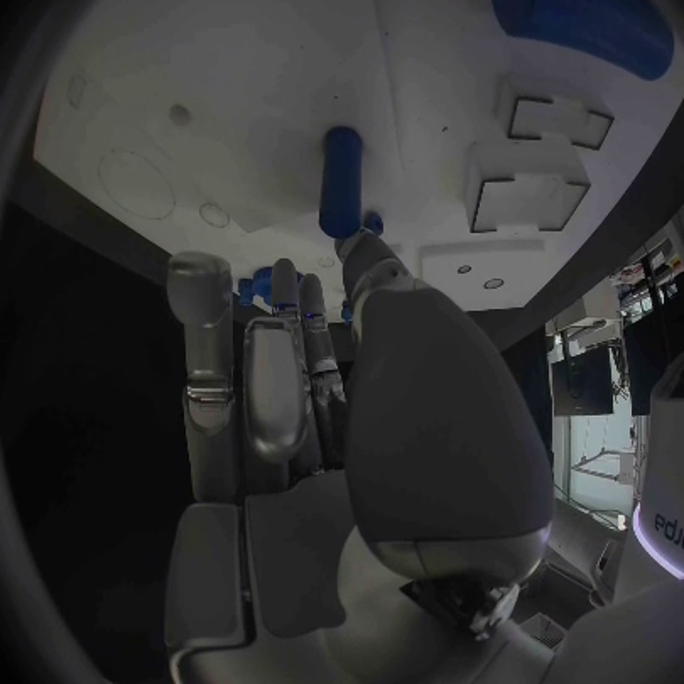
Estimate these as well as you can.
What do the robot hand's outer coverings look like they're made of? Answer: Hard plastic or metal
Estimate how far from the lens the small blue peg at 342,183 is. Tell me briefly. Answer: The depth is 7.4 centimetres.
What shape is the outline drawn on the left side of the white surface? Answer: Round, like a circle
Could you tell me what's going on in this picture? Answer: A grey robotic hand reaches toward a white surface with blue objects on it, with a cluttered room visible off to the right.
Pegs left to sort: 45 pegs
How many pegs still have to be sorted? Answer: There are 45 pegs left to sort.
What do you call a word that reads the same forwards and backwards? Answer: It is called a palindrome.
What is the distance between the camera and the point at 272,93? Tell me briefly. Answer: It's roughly 6.3 centimetres from the lens.
